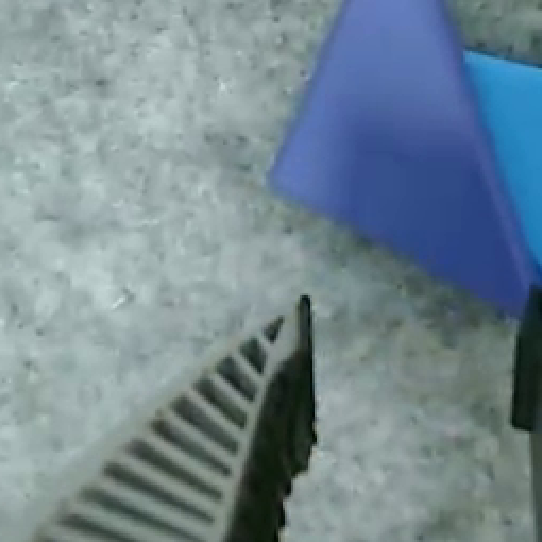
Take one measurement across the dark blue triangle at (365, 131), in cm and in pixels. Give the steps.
Actual size ~ 3.2 cm
Edge pixels: (274, 163), (475, 94)
Size in pixels = sqrt((475 - 274)**2 + (163 - 94)**2) = 213 px
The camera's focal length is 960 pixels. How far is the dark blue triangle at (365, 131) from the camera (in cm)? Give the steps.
Distance = focal length * actual size / size in pixels = 960 * 3.2 / 213 = 14.4 cm
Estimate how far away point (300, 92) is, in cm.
15.4
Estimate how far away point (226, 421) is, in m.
0.101
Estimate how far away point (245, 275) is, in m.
0.155
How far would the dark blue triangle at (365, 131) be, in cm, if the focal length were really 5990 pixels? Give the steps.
Distance = focal length * actual size / size in pixels = 5990 * 3.2 / 213 = 90.0 cm
